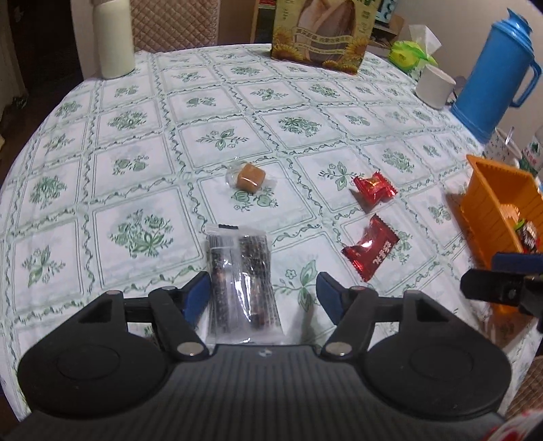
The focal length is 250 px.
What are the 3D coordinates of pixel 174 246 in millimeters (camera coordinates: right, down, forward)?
(-69, 25, 185)

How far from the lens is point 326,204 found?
0.23 metres

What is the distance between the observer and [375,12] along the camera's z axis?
326 mm

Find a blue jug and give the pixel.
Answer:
(495, 74)

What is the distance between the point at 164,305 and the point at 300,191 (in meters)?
0.17

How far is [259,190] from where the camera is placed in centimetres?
22.8

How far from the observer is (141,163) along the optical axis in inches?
9.04

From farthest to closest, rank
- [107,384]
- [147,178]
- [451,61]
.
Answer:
[451,61]
[147,178]
[107,384]

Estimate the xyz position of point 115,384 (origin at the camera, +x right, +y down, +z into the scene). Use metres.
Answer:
(-0.034, 0.039, 0.041)

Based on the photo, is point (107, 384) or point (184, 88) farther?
point (184, 88)

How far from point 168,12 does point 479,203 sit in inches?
44.52

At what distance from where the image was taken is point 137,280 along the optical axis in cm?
16.4

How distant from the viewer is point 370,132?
1.041 feet

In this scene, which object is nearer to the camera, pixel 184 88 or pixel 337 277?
pixel 337 277

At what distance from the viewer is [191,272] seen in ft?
0.57

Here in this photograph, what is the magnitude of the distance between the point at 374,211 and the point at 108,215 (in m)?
0.25

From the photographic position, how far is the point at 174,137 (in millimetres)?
258

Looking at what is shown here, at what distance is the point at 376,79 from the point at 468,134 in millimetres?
249
